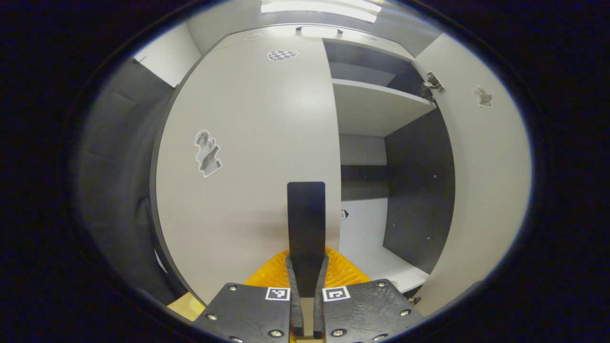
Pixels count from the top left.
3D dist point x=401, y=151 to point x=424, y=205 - 0.082m
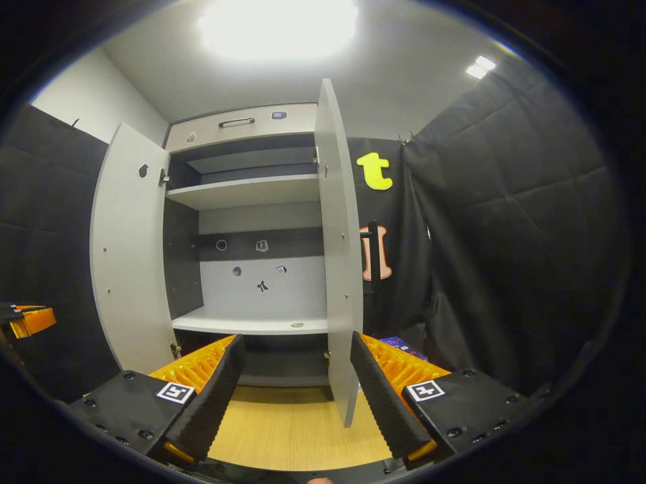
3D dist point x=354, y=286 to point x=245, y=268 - 0.685m
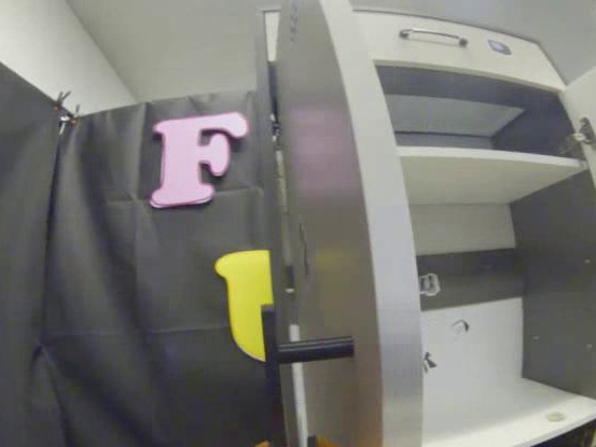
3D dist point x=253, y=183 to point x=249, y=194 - 0.014m
